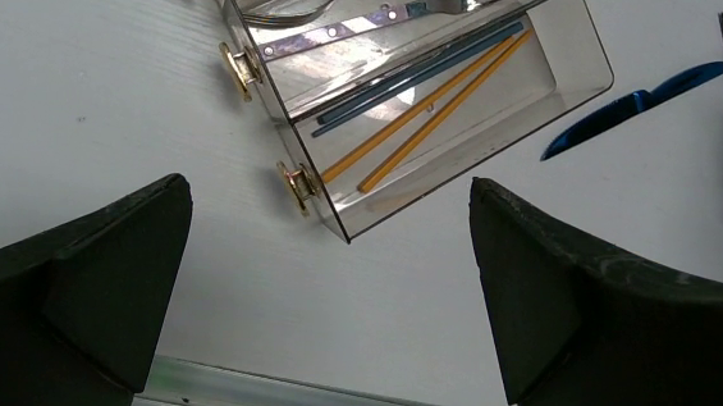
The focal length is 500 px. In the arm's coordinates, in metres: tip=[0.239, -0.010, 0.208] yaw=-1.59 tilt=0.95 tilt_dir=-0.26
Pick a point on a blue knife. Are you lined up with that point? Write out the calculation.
Blue knife: pixel (637, 110)
Spot straight below the gripper: (247, 162)
Error right in the picture ≈ 0.333 m
Error up in the picture ≈ 0.042 m
Picture right, in the arm's axes = (cos(yaw), sin(yaw)) = (cos(-1.59), sin(-1.59)) = (-0.019, -1.000)
Picture up, in the arm's axes = (-sin(yaw), cos(yaw)) = (1.000, -0.019)
Move = error right · picture right + error up · picture up = 0.333 · (-0.019, -1.000) + 0.042 · (1.000, -0.019) = (0.036, -0.334) m
Goal = tip + move = (0.239, -0.010) + (0.036, -0.334) = (0.275, -0.344) m
Length of the move = √(0.036² + (-0.334)²) = 0.336 m
Lined up (within 0.02 m)? 0.336 ≥ 0.02, so no
